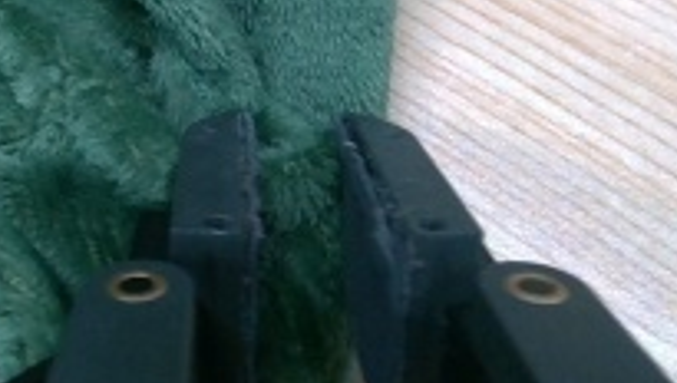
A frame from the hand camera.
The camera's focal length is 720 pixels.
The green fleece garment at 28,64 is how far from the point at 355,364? 2.3 inches
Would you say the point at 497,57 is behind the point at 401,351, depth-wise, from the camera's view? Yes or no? yes
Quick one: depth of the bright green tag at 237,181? no bright green tag visible
